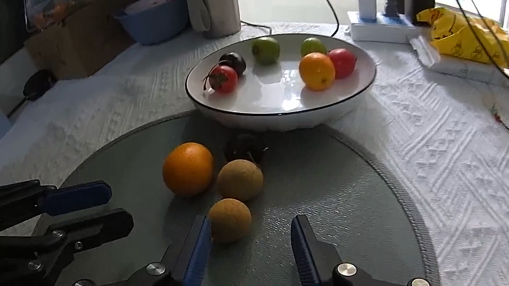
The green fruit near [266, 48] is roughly 0.033 m across.
